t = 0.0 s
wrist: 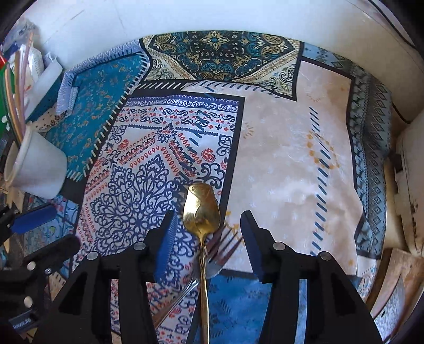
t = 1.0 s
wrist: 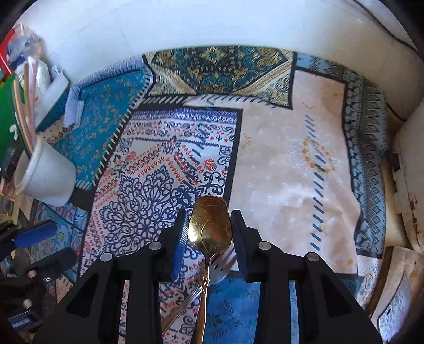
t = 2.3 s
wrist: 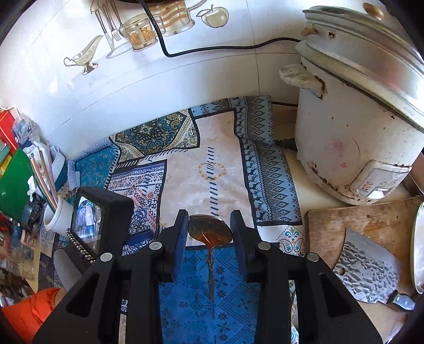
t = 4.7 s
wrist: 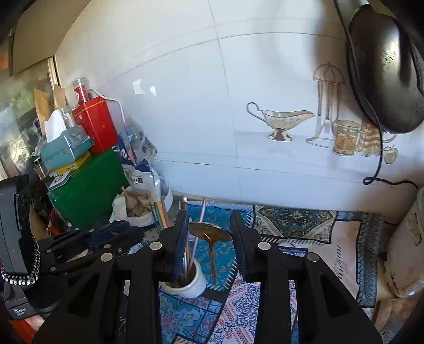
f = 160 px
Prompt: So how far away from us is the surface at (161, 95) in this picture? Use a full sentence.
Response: The estimated depth of the surface at (161, 95) from the camera is 13.7 in.

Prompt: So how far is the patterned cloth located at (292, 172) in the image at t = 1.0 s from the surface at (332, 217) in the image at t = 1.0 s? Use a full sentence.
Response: A straight line from the patterned cloth located at (292, 172) in the image at t = 1.0 s to the surface at (332, 217) in the image at t = 1.0 s would be 2.8 in long.

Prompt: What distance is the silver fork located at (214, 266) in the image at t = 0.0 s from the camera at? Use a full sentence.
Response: The distance from the camera to the silver fork located at (214, 266) in the image at t = 0.0 s comes out to 5.1 in.

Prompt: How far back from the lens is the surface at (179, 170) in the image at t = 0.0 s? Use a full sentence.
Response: The distance from the camera to the surface at (179, 170) in the image at t = 0.0 s is 6.4 in.

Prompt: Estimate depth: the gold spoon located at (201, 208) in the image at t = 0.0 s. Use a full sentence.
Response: From where the picture was taken, the gold spoon located at (201, 208) in the image at t = 0.0 s is about 5.3 in away.

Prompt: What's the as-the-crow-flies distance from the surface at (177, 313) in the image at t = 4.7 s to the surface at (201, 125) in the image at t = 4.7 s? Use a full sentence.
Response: The Euclidean distance from the surface at (177, 313) in the image at t = 4.7 s to the surface at (201, 125) in the image at t = 4.7 s measures 17.5 in.

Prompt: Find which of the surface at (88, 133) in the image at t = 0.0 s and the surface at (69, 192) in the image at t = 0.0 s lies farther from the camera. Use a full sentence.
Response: Given the surface at (88, 133) in the image at t = 0.0 s and the surface at (69, 192) in the image at t = 0.0 s, the farther one from the lens is the surface at (88, 133) in the image at t = 0.0 s.

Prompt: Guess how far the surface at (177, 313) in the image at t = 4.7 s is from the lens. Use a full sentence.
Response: The camera is separated from the surface at (177, 313) in the image at t = 4.7 s by 10.6 in.

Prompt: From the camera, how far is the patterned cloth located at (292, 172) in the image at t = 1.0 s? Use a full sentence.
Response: Measured from the camera, the patterned cloth located at (292, 172) in the image at t = 1.0 s is 6.4 in away.

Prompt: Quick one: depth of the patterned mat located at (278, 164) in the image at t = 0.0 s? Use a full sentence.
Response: The distance between the lens and the patterned mat located at (278, 164) in the image at t = 0.0 s is 6.0 in.

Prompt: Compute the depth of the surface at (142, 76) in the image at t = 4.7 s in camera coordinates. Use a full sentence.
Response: The camera depth at the surface at (142, 76) in the image at t = 4.7 s is 13.1 in.

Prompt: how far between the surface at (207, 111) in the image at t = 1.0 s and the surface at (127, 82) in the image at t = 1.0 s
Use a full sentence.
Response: The vector from the surface at (207, 111) in the image at t = 1.0 s to the surface at (127, 82) in the image at t = 1.0 s has a length of 8.1 in.

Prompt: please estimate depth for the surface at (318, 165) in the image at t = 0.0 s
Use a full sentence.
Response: Relative to the camera, the surface at (318, 165) in the image at t = 0.0 s sits at a depth of 5.8 in.

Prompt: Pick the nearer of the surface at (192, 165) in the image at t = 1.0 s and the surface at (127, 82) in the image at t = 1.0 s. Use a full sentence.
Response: Of the surface at (192, 165) in the image at t = 1.0 s and the surface at (127, 82) in the image at t = 1.0 s, the one in front from the camera's view is the surface at (192, 165) in the image at t = 1.0 s.

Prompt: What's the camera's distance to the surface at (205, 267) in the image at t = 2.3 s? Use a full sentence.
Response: The picture puts the surface at (205, 267) in the image at t = 2.3 s at a depth of 8.4 in.

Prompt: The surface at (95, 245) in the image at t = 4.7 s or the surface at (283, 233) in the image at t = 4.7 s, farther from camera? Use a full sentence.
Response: Of the surface at (95, 245) in the image at t = 4.7 s and the surface at (283, 233) in the image at t = 4.7 s, the one with the larger depth is the surface at (283, 233) in the image at t = 4.7 s.

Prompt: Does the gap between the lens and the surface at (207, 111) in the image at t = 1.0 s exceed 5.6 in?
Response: Yep

